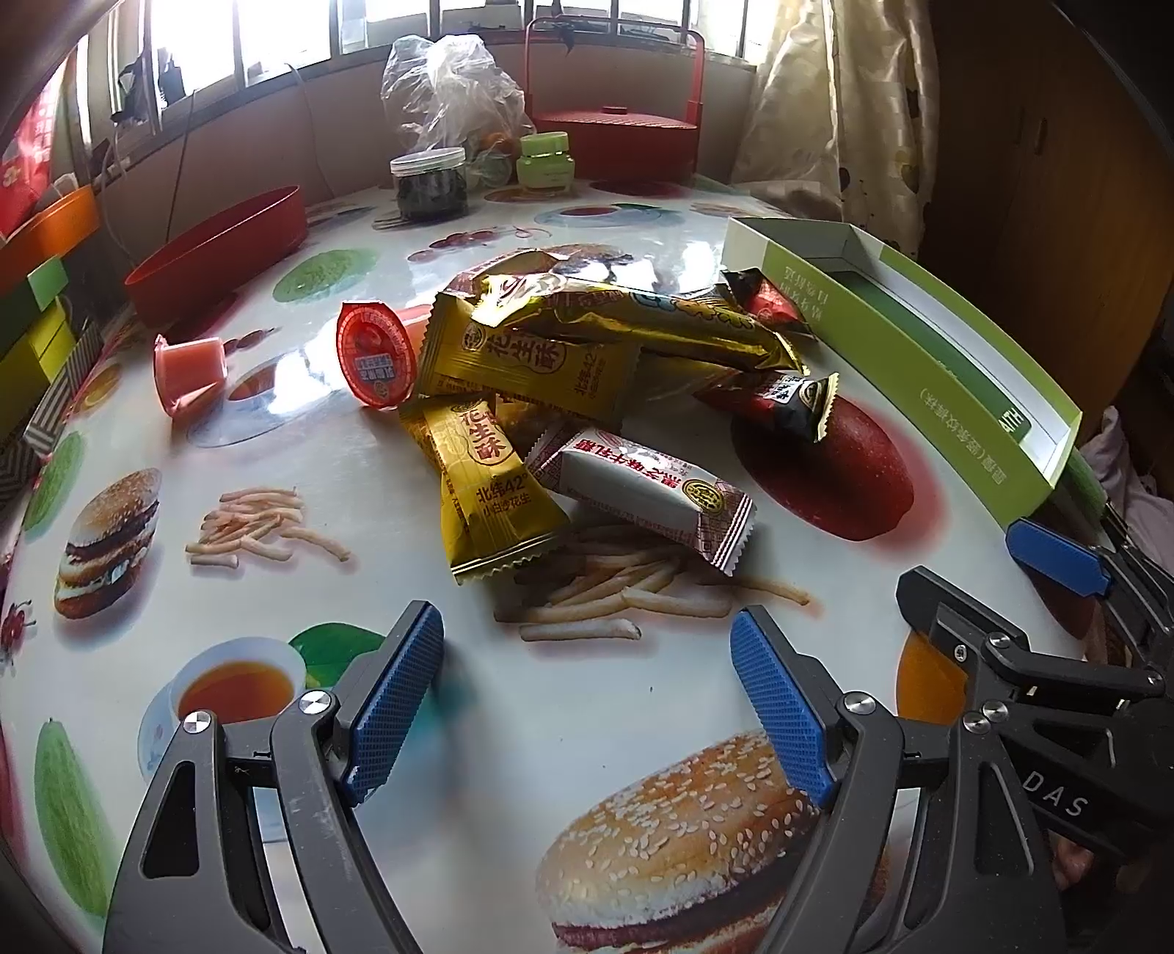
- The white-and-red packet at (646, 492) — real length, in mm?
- ~72 mm
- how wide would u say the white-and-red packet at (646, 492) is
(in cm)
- ~2.4 cm
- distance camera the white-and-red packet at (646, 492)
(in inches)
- ~5.0 in
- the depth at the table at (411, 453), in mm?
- ~159 mm
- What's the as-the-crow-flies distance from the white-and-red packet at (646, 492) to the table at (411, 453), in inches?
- ~3.5 in
